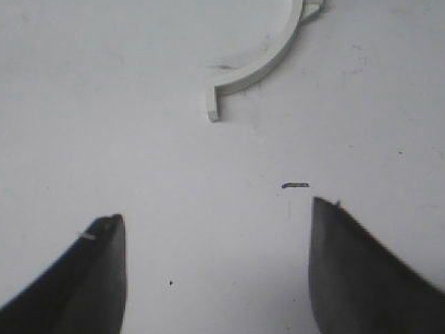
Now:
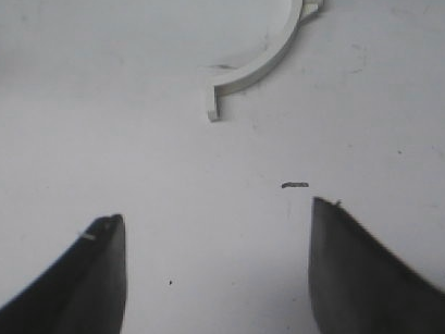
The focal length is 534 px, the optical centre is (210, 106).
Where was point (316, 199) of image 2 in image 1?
[316, 199]
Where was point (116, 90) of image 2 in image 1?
[117, 90]
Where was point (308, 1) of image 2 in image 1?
[309, 2]
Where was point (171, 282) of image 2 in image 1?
[171, 282]
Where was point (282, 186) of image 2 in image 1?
[282, 186]
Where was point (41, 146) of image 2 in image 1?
[42, 146]
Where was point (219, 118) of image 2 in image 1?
[219, 118]
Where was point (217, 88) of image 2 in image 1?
[217, 89]
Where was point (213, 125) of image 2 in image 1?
[214, 125]
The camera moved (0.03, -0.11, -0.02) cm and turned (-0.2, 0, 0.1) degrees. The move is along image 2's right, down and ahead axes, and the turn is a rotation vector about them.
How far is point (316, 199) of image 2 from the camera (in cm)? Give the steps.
In image 1: (316, 199)
Lens distortion: small
Corrected for the turn = (316, 199) rotated by (0.2, 0, -0.1) degrees = (316, 197)
Disparity in y = 197 − 199 = -2 px, too small to triangulate
Depth ≈ 29.9 cm
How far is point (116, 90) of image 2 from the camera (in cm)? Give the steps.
In image 1: (117, 90)
Lens distortion: small
Corrected for the turn = (117, 90) rotated by (0.2, 0, -0.1) degrees = (117, 88)
Disparity in y = 88 − 90 = -2 px, too small to triangulate
Depth ≈ 32.7 cm
